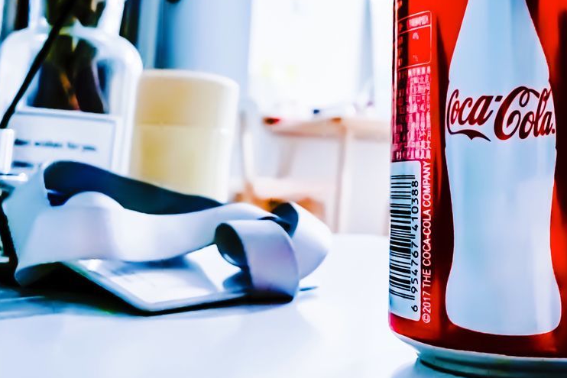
Of the white ribbon and the cream colored candle, the more remote from the camera is the cream colored candle.
Going straight from the cream colored candle near (185, 131) to the white ribbon near (156, 226) covers 16 cm.
The z-distance from the camera to the small glass bottle near (70, 77) is 52 cm.
The range from the camera to the spot at (413, 47) is 32 cm.
